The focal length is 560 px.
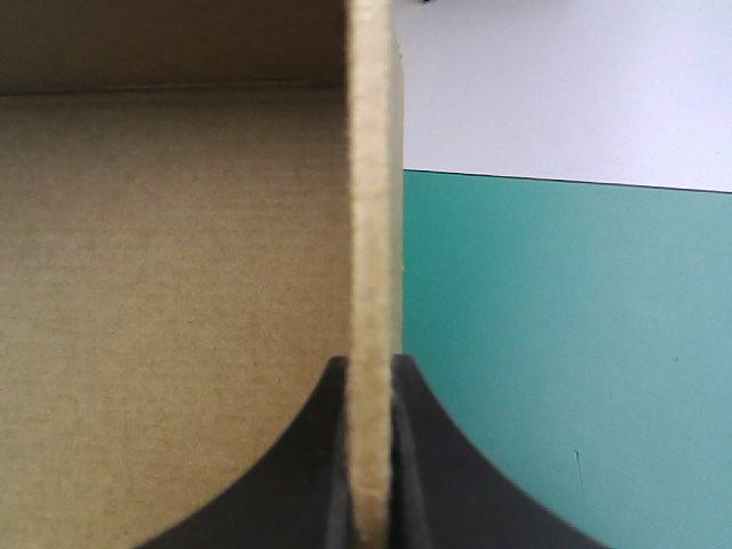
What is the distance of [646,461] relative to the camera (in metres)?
0.34

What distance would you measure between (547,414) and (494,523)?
33.8 cm

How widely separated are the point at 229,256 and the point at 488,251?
31.0cm

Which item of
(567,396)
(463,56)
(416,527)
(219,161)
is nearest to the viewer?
(416,527)

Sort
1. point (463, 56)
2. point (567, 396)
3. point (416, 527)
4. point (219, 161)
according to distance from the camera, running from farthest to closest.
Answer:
point (463, 56)
point (567, 396)
point (219, 161)
point (416, 527)

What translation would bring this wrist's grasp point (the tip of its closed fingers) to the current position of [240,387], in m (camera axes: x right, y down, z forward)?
(-0.039, 0.011, 0.052)

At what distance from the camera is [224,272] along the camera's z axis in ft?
0.57

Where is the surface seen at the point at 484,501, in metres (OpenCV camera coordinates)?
(0.015, 0.031, 0.069)

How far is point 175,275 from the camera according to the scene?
0.18 meters

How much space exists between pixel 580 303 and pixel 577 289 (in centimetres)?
1.2

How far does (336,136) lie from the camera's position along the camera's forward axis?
0.570 ft

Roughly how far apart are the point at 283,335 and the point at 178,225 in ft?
0.15

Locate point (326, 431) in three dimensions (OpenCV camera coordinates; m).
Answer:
(-0.006, 0.028, 0.087)

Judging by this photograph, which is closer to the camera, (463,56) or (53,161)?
(53,161)

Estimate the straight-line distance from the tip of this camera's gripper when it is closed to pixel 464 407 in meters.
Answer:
0.30

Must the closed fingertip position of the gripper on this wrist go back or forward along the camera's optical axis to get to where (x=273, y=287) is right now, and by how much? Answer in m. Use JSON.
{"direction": "forward", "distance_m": 0.052}

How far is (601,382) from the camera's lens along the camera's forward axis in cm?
37.3

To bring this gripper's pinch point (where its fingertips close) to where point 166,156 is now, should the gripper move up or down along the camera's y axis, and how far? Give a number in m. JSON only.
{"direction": "up", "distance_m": 0.061}

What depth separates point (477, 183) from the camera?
0.46 metres

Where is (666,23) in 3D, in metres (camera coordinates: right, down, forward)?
(0.247, -0.184, 0.468)

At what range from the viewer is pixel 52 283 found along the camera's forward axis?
180mm

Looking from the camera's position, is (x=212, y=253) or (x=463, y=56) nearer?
(x=212, y=253)

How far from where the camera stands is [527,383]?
0.39 metres

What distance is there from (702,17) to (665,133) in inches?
4.08

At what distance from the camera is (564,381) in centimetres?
38.2

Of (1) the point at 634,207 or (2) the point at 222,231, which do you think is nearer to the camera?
(2) the point at 222,231

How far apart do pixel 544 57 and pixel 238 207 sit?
0.40 m
